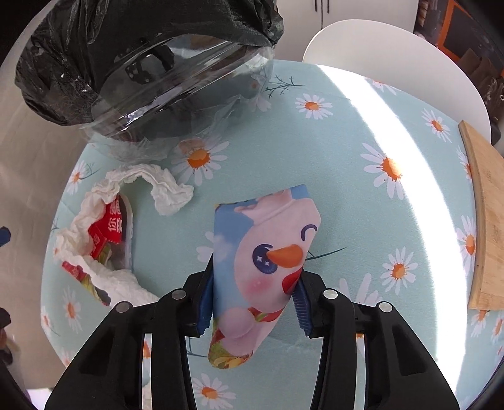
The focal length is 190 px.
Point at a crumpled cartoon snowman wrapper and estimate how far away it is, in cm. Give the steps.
Location: (265, 252)
Endpoints: (213, 274), (298, 278)
Span in the image = √((298 − 213)² + (278 − 274)²) = 85 px
Real span ≈ 4.3 cm
Distance = focal length × real span ÷ span in the image = 190 × 4.3 ÷ 85 = 9.6 cm
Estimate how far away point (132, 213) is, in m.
0.165
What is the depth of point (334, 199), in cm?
14.3
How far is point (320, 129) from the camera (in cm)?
16.6
